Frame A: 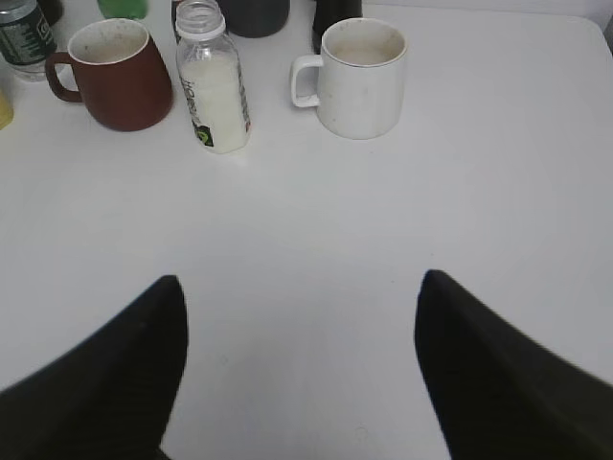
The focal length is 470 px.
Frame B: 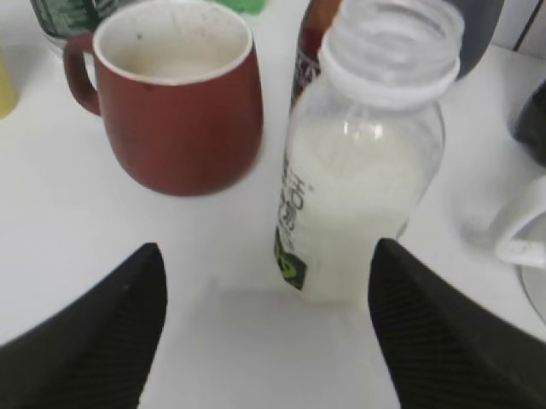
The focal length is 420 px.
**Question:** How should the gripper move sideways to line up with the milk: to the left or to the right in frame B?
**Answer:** right

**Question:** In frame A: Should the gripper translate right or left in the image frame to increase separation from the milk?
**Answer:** right

